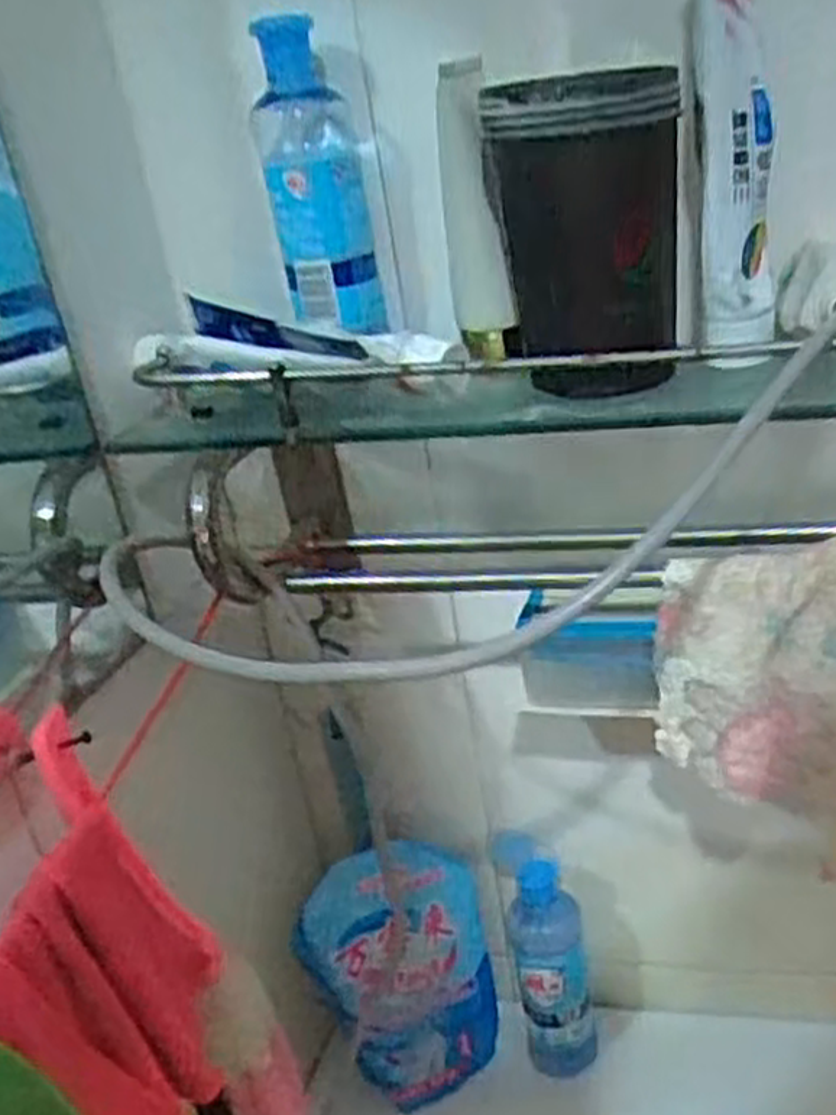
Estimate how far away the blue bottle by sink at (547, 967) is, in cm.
76.4
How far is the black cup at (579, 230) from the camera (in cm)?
50.9
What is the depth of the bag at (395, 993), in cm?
77.1
